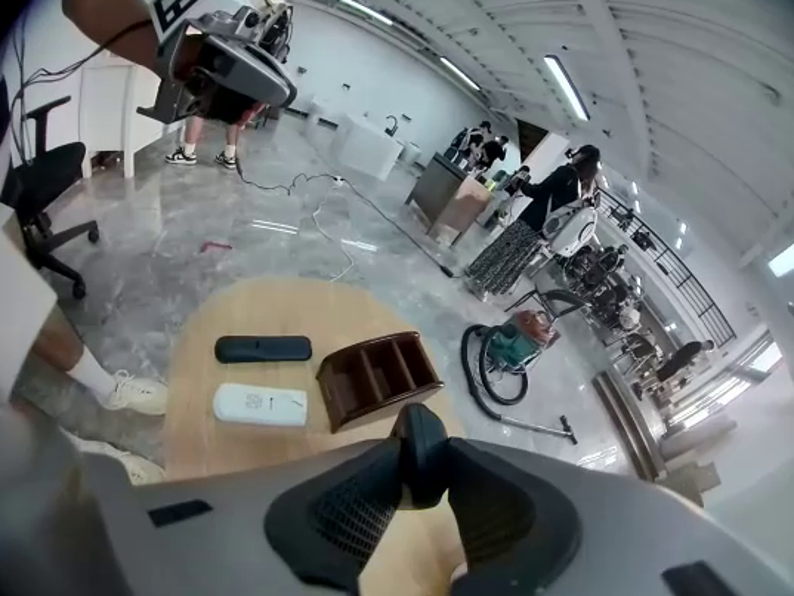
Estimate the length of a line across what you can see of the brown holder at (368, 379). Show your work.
Physical size ≈ 17.5 cm
Edge pixels: (322, 395), (429, 362)
Size in the image = √((429 - 322)² + (395 - 362)²) = 112 px
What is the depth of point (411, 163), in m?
5.091
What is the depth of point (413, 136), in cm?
469.9
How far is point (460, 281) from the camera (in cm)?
206.2
